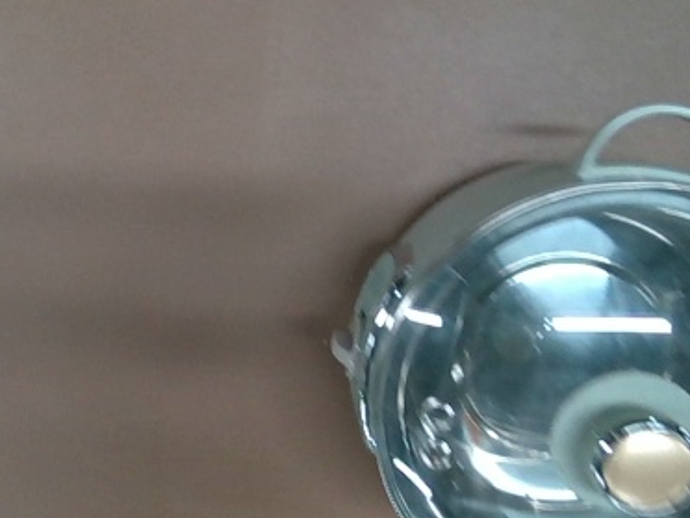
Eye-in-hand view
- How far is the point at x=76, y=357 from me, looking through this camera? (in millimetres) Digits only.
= 515
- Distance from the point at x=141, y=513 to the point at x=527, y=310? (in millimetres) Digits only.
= 325
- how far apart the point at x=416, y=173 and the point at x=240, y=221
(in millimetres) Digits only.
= 123
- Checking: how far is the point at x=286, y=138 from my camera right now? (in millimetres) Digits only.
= 485
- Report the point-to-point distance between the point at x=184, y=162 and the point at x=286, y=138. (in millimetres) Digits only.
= 72
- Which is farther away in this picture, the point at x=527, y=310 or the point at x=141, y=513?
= point at x=141, y=513
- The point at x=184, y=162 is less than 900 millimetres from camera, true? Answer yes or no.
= yes
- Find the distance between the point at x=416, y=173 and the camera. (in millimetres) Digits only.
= 488
